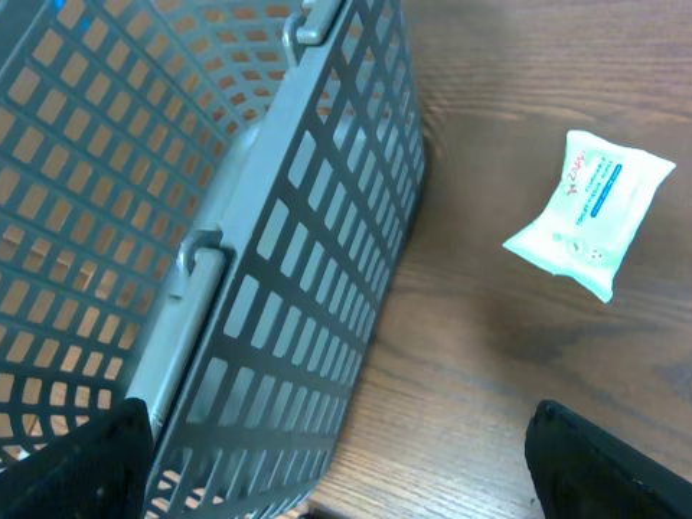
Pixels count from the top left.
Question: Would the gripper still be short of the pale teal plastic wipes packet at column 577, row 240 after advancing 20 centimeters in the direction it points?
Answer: Yes

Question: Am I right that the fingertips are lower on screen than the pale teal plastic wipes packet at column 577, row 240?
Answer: Yes

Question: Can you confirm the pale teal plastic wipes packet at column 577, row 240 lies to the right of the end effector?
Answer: Yes

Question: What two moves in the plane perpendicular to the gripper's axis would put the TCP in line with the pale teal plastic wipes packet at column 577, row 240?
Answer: Right by 18.9 centimeters, then down by 7.4 centimeters

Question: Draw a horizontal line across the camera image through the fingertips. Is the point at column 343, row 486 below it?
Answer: Yes

